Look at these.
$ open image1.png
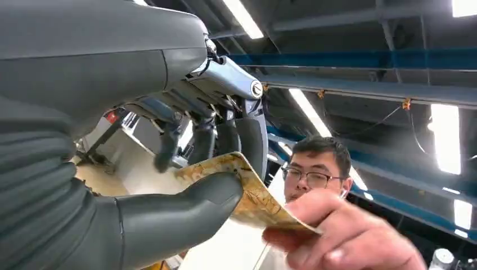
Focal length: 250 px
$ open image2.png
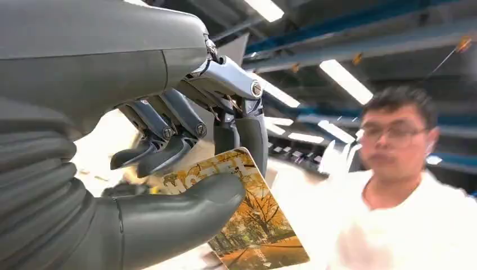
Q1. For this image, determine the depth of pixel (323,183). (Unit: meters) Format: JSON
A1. {"answer_m": 0.47}

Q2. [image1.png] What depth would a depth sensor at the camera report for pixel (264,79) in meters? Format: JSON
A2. {"answer_m": 3.24}

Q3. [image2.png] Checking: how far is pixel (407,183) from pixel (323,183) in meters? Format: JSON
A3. {"answer_m": 0.25}

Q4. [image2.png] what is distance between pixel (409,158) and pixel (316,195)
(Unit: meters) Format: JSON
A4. {"answer_m": 0.24}

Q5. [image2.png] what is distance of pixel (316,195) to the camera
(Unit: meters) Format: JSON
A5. {"answer_m": 0.47}

